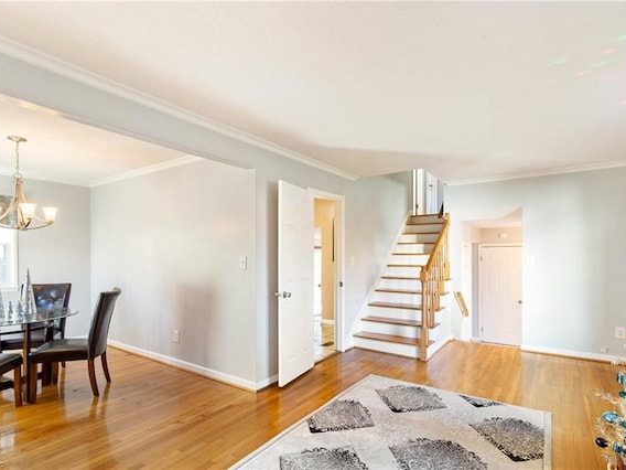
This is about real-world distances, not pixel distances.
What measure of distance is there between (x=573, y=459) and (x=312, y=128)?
300cm

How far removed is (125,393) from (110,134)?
244 cm

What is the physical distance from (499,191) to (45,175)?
6.45 meters

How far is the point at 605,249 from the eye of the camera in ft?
13.5

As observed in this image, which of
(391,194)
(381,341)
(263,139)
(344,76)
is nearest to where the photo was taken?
(344,76)

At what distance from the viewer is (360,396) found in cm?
316

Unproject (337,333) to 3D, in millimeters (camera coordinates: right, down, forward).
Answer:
(341, 1338, 4640)

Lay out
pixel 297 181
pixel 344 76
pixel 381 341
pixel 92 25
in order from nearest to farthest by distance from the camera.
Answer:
1. pixel 92 25
2. pixel 344 76
3. pixel 297 181
4. pixel 381 341

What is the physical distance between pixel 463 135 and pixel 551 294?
279 cm

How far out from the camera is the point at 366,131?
3018 mm

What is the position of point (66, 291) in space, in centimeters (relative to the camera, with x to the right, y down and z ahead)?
(-308, 71, 433)

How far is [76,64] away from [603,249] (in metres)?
5.47

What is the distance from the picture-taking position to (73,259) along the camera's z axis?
5.20 m

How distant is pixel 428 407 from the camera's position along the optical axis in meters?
2.91

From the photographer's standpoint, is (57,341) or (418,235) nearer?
(57,341)

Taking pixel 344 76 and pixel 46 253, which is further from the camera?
pixel 46 253

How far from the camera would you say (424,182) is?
24.1 ft

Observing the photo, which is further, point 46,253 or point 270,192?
point 46,253

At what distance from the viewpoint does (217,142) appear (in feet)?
9.58

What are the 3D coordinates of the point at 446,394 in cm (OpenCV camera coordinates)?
(126, 149, 318)

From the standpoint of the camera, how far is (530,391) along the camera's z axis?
324 centimetres

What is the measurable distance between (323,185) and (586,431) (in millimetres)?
3309

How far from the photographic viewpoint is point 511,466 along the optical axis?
2.11m
